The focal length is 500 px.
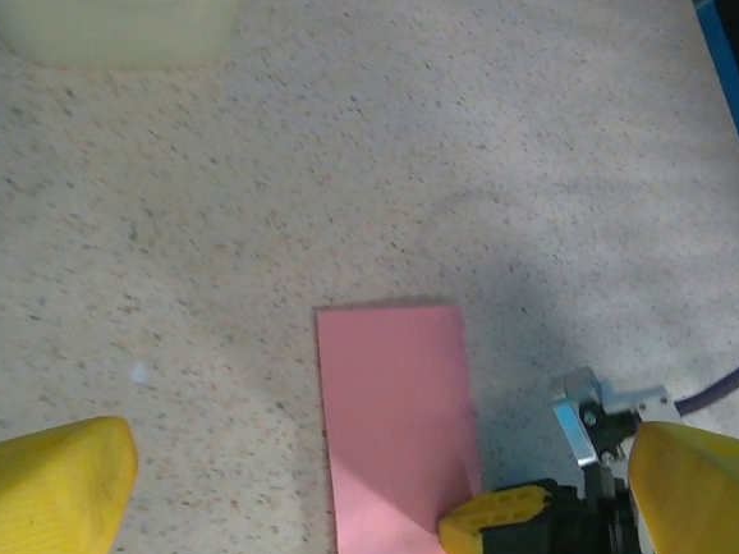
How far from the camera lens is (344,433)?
0.929 feet

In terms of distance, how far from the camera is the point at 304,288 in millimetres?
293

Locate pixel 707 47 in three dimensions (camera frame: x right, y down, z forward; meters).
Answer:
(0.414, -0.280, 0.592)

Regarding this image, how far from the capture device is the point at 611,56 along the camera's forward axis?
1.622 feet

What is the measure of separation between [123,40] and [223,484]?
233 mm

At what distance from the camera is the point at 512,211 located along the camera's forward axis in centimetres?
38.1

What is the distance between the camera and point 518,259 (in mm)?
372

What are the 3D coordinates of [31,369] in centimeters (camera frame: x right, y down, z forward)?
(-15.4, 4.2, 22.7)

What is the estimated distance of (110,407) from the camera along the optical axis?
0.237 m

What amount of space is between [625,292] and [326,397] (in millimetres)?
281

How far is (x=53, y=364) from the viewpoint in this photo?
0.231 meters

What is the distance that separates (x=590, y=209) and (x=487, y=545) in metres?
0.287

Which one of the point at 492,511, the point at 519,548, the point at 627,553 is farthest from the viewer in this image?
the point at 492,511

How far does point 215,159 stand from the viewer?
0.287 m

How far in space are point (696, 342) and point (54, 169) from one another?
0.505m

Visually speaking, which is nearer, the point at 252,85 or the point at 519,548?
the point at 519,548

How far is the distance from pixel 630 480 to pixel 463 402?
232mm

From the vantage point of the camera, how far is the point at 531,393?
13.69 inches

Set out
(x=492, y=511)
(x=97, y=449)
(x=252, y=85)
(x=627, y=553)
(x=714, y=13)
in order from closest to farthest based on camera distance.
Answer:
(x=97, y=449)
(x=627, y=553)
(x=492, y=511)
(x=252, y=85)
(x=714, y=13)

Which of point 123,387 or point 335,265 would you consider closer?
point 123,387

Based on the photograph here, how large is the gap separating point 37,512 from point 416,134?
32.7cm

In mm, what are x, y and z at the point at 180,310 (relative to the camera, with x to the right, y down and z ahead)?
(-98, 17, 261)

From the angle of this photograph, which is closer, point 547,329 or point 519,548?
point 519,548
